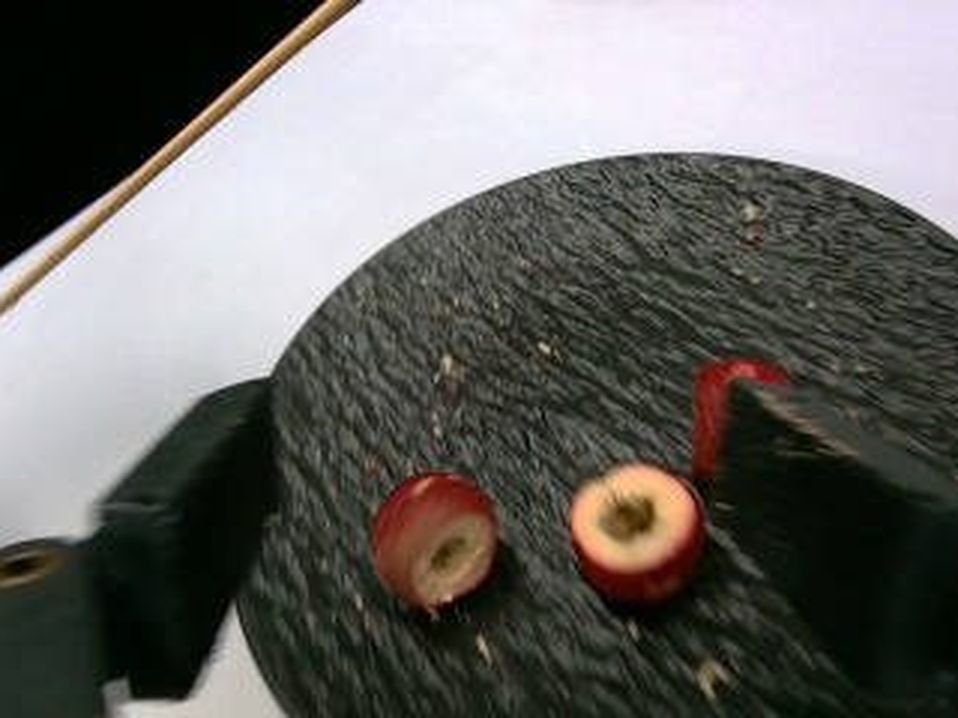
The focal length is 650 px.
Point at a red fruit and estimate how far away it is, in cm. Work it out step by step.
Location: (432, 534)
Edge pixels: (372, 541), (495, 541)
Span in the image = 495 - 372 = 123 px
True span ≈ 3.0 cm
Distance from the camera = focal length × true span / span in the image = 650 × 3.0 / 123 = 15.9 cm
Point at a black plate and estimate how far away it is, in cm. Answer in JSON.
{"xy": [588, 279], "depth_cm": 21.6}
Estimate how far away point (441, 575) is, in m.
0.155
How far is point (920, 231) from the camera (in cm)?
16.7
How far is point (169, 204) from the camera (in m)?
0.406
